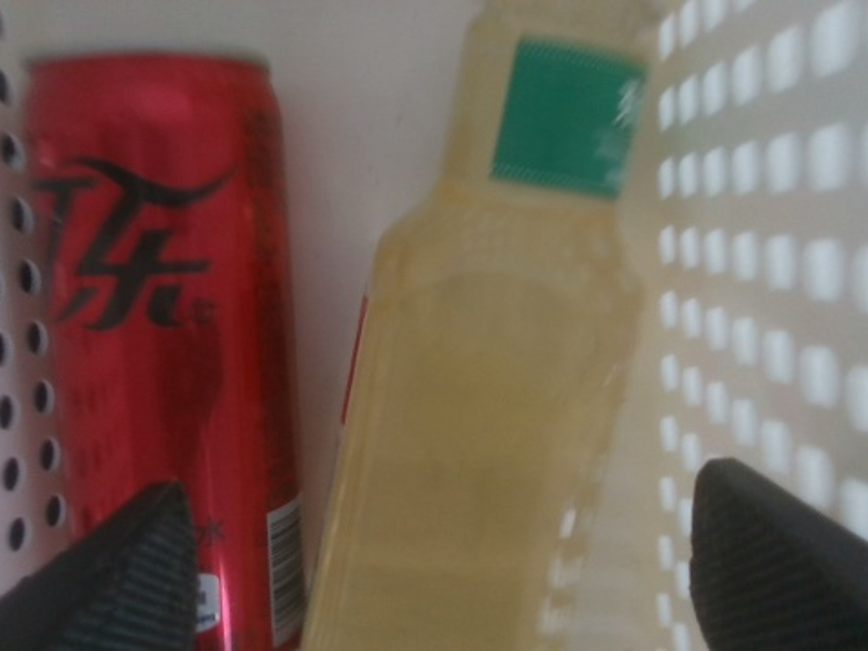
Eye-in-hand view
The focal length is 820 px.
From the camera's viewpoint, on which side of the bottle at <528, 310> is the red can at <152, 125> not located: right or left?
right
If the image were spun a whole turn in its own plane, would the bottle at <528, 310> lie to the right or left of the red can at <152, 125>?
right
